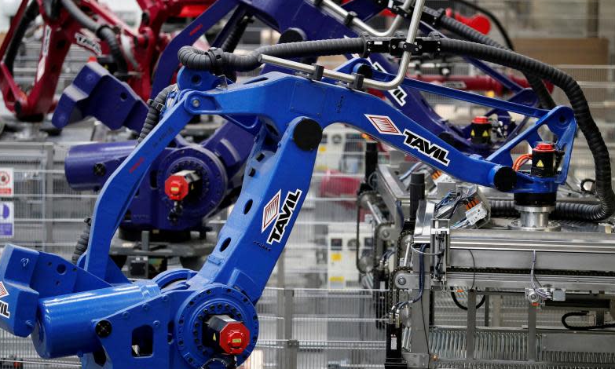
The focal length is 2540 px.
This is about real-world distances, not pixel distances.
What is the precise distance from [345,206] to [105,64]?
97.2 inches

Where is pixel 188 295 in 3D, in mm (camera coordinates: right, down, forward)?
(-586, 545, 12475)

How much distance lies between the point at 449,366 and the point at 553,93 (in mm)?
13620

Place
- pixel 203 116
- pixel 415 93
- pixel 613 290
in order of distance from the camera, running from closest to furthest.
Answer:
pixel 613 290 < pixel 415 93 < pixel 203 116

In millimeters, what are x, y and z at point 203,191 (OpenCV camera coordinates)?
(-761, 49, 18660)

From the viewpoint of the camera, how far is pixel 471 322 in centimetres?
1295

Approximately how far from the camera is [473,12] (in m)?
37.2

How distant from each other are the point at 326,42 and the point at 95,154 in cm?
632

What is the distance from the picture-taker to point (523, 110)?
14.9m

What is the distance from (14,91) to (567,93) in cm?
1186

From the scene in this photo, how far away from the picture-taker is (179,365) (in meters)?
12.5

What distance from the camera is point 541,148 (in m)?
13.6

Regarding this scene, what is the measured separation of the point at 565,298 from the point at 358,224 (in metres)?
5.53

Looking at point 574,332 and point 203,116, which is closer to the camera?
point 574,332

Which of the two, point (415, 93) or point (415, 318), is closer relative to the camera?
point (415, 318)

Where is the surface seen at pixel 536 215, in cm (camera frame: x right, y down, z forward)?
(125, 17, 1384)

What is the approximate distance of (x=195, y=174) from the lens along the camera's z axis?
18424 mm

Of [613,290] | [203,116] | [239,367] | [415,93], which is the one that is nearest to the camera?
[613,290]

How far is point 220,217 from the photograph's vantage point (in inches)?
908

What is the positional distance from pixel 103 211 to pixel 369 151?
24.7 ft

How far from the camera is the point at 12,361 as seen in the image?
14153mm

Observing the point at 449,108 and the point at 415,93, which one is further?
the point at 449,108

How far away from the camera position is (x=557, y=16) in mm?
35525
